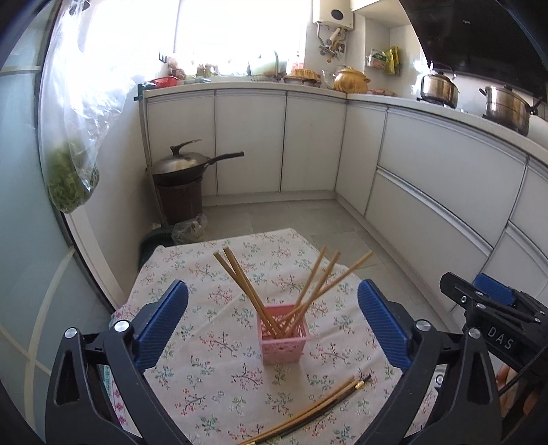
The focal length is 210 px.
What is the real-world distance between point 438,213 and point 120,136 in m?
1.313

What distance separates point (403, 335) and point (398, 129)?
1.005 meters

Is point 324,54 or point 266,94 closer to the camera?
point 266,94

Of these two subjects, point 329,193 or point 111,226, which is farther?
point 329,193

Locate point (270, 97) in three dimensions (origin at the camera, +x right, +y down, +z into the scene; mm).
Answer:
(-21, -706, 1033)

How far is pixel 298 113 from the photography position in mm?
1117

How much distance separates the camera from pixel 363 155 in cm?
108.1

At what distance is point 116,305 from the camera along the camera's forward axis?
0.407m

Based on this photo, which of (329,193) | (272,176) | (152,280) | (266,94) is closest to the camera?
(152,280)

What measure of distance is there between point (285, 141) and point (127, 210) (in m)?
0.939

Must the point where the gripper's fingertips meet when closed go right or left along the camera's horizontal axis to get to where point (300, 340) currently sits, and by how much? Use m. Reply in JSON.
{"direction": "right", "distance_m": 0.039}

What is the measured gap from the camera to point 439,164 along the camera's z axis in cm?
59.7

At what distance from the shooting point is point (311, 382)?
292 mm

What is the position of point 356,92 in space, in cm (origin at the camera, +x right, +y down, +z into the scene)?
(49.9, -78.9, 102.5)

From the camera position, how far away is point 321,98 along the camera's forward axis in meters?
1.086

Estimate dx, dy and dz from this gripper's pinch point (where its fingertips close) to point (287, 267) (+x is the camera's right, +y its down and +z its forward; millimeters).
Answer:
(35, 78, 406)

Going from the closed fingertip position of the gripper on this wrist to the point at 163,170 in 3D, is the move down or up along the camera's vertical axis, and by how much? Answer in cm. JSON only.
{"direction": "up", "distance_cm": 27.5}

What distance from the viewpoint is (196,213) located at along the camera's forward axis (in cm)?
105.1

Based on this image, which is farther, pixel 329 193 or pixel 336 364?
pixel 329 193

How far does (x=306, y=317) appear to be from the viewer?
418 mm

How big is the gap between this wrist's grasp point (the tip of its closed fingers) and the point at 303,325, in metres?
0.218

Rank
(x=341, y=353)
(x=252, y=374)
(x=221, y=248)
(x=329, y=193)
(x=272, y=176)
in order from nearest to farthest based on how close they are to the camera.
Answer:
(x=252, y=374) → (x=341, y=353) → (x=221, y=248) → (x=272, y=176) → (x=329, y=193)

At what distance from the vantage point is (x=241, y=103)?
1.017 metres

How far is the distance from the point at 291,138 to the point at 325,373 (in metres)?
1.184

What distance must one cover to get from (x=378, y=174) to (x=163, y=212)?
1.155m

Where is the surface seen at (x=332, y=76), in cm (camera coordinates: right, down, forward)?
(43.3, -109.6, 125.4)

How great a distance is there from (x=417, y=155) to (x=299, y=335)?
82.4 centimetres
